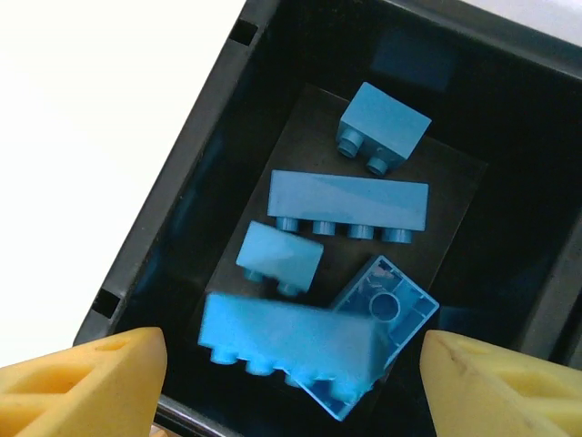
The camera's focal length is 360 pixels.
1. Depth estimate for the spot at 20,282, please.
About 0.188 m
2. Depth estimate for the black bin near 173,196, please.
About 0.106 m
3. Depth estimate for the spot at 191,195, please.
About 0.114 m
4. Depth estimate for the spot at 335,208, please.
About 0.143 m
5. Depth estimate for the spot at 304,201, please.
About 0.144 m
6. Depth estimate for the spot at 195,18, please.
About 0.189 m
